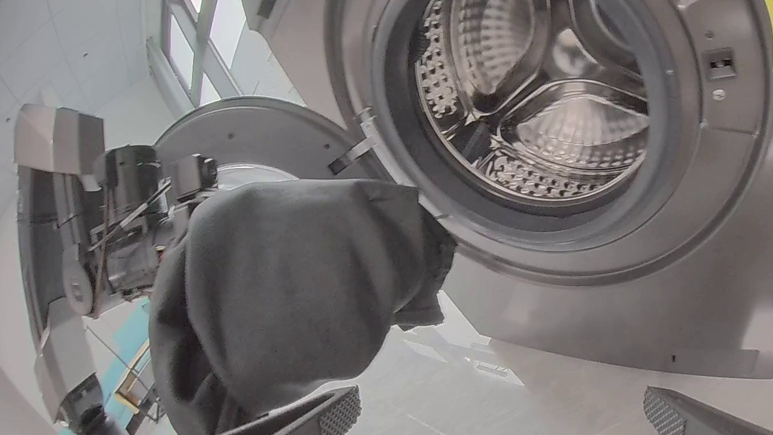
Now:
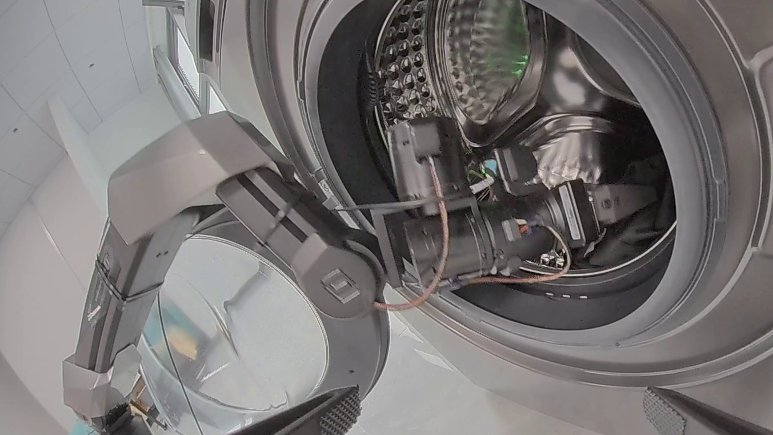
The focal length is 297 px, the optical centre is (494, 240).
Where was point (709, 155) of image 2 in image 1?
[663, 62]
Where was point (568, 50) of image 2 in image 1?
[566, 30]
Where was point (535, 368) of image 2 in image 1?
[545, 285]
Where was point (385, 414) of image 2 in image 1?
[391, 373]
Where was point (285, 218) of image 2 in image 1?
moved
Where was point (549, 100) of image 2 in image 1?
[550, 72]
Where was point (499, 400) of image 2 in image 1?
[503, 347]
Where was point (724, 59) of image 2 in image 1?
[666, 9]
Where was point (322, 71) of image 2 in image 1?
[396, 20]
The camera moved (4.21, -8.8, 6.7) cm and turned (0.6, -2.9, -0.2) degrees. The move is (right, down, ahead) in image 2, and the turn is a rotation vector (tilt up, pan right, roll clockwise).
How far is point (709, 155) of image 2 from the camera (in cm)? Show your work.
In image 1: (663, 62)
Lens distortion: too large to triangulate
Depth ≈ 9.8 cm
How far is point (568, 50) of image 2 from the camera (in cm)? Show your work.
In image 1: (566, 30)
Lens distortion: too large to triangulate
Depth ≈ 34.2 cm
